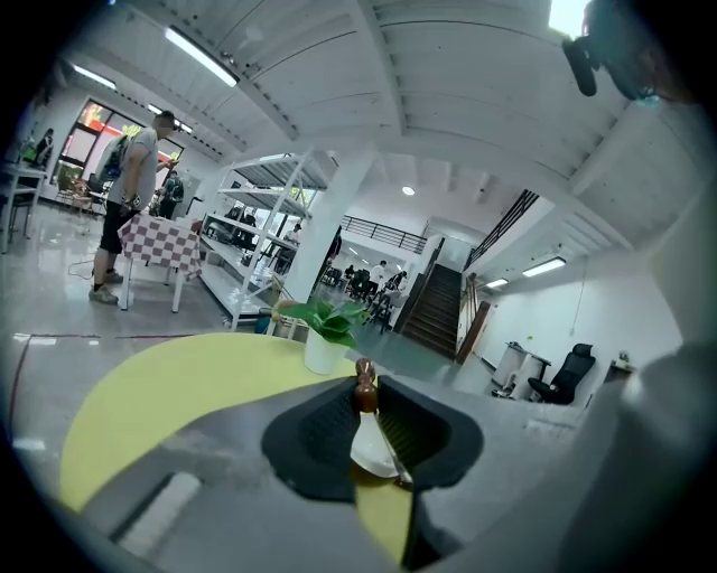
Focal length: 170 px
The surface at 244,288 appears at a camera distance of one hundred forty centimetres.
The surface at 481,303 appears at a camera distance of two hundred fifty-two centimetres.
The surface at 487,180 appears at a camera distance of three hundred eighty-seven centimetres.
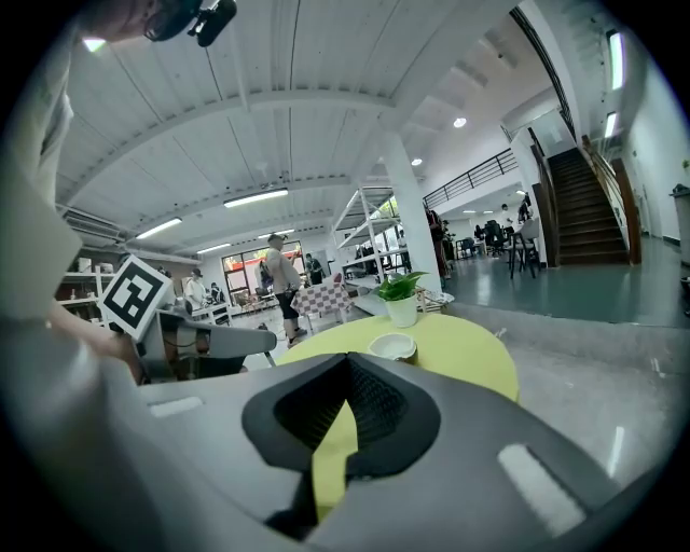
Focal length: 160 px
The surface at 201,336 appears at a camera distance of eleven centimetres.
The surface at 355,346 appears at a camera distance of forty-six centimetres.
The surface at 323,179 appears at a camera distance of two hundred ninety-six centimetres.
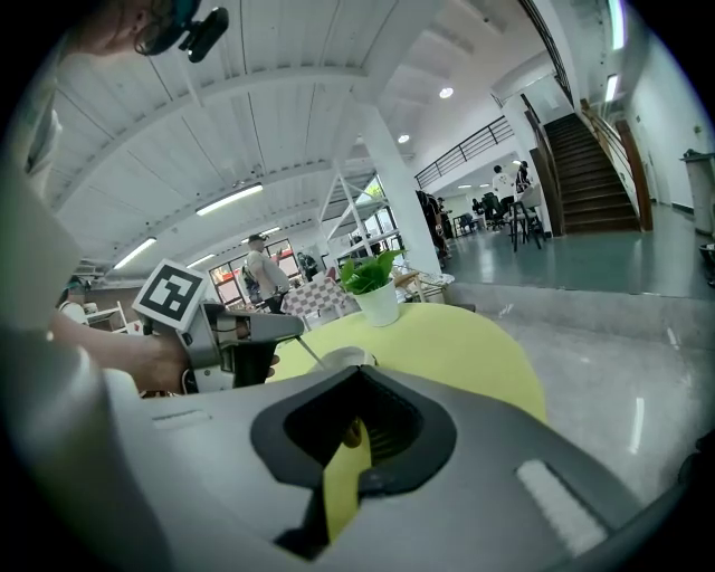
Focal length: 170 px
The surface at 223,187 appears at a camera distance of two hundred sixteen centimetres.
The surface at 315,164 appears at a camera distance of two hundred sixty-five centimetres.
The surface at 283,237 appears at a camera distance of four hundred forty-six centimetres.
